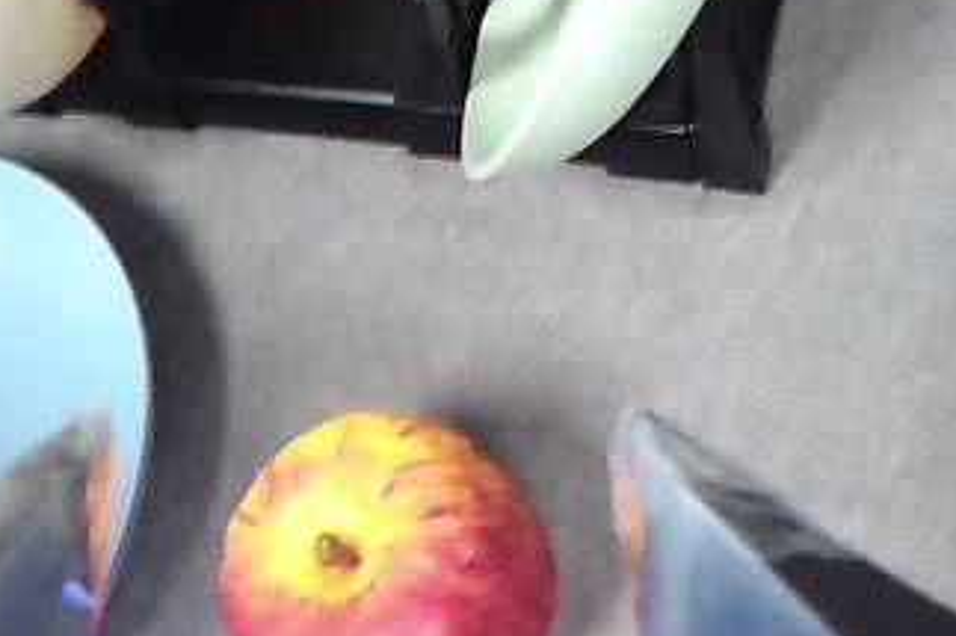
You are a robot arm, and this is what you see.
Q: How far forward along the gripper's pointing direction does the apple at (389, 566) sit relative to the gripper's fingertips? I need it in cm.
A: 11.2 cm
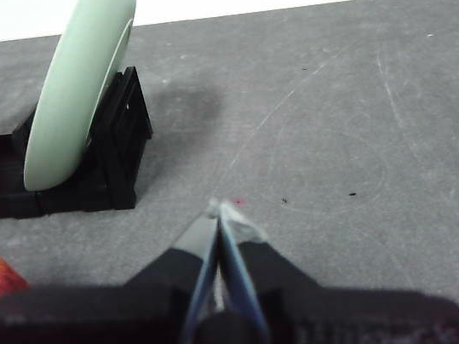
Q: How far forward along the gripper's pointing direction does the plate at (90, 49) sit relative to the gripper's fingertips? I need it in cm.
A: 12.6 cm
